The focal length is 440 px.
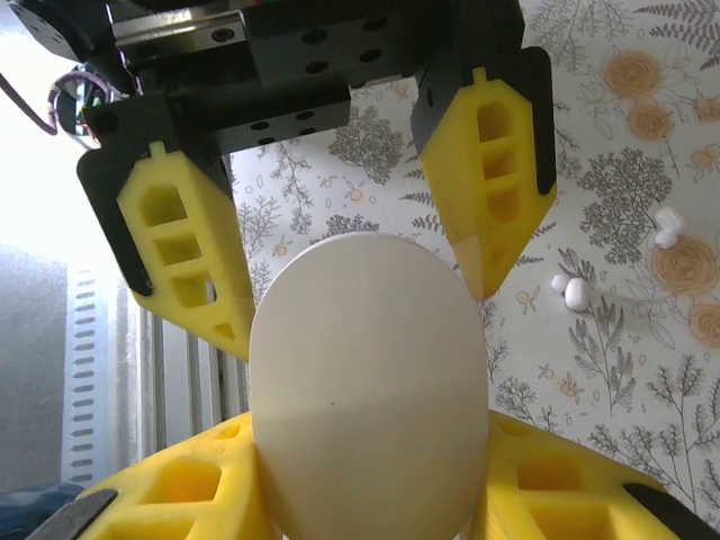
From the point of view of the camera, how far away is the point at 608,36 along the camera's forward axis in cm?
33.5

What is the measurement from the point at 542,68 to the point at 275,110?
3.06 inches

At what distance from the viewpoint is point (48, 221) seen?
1.293 ft

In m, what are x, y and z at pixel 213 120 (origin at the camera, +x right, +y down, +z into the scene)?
(-0.045, -0.045, 0.131)

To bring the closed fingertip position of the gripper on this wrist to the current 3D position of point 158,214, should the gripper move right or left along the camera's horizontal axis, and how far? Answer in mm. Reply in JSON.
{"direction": "left", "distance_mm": 54}

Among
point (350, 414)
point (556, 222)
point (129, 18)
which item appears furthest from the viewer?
point (556, 222)

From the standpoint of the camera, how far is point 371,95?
14.25 inches

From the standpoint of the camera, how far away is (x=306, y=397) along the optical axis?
0.230 ft

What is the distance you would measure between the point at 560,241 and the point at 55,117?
46.4cm

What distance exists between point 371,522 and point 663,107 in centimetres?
36.1

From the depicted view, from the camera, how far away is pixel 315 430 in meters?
0.070

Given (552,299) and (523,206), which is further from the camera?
(552,299)

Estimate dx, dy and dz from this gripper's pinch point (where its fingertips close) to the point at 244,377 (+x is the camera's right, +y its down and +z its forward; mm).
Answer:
(-88, 43, 228)

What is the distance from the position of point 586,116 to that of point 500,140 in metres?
0.254

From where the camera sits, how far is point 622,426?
27.0 centimetres

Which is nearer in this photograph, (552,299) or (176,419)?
(552,299)

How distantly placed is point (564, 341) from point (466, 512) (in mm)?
260

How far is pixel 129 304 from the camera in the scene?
1.165ft

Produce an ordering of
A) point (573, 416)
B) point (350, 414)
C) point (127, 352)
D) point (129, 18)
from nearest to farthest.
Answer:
point (350, 414), point (129, 18), point (573, 416), point (127, 352)

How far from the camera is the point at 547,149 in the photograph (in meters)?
0.119

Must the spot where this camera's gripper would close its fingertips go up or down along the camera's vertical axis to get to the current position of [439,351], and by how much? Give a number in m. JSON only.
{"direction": "up", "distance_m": 0.022}

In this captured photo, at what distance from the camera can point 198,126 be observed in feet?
0.408

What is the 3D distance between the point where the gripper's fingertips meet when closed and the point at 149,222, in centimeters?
7.4

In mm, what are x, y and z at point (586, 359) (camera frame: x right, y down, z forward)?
(145, 58, 283)

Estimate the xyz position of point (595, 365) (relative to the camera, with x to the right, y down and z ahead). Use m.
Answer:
(0.150, 0.061, 0.281)

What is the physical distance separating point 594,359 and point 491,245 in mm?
204
